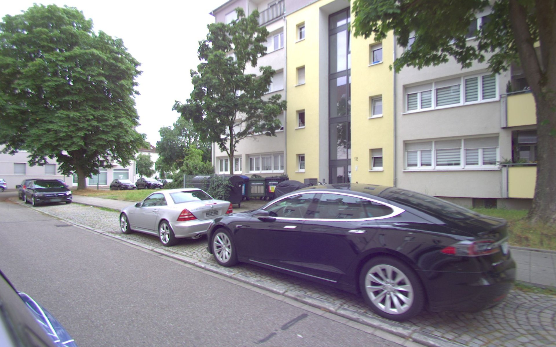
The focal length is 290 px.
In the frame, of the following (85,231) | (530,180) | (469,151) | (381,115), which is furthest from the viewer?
(381,115)

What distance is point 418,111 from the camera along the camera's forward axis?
13.8 meters

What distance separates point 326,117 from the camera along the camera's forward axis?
18.2 metres

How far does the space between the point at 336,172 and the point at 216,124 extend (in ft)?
27.4

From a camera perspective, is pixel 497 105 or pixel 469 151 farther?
pixel 469 151

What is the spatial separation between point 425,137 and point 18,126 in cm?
3004

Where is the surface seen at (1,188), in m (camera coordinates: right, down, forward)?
(-30.72, 1.71, 32.67)

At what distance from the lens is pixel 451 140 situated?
13.1m

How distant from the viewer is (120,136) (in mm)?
27711

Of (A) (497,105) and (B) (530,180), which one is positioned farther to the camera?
(A) (497,105)

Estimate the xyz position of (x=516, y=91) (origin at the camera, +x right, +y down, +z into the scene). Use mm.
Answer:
(9727, -3171, 11569)

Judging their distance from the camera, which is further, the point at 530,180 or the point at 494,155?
the point at 494,155

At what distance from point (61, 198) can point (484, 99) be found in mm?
22222

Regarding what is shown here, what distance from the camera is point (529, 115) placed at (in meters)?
10.7

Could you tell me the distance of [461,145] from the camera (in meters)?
12.9

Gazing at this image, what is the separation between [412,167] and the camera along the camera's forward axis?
46.7ft

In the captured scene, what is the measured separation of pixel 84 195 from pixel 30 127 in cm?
756

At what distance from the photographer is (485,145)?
484 inches

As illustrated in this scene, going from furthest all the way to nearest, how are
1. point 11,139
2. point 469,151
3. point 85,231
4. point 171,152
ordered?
point 171,152
point 11,139
point 469,151
point 85,231

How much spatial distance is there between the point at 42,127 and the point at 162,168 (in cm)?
3740

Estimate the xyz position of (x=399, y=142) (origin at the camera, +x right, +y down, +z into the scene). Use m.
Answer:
(6.26, -1.45, 14.36)

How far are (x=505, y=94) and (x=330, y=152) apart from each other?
9.12m

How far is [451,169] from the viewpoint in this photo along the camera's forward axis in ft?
42.3
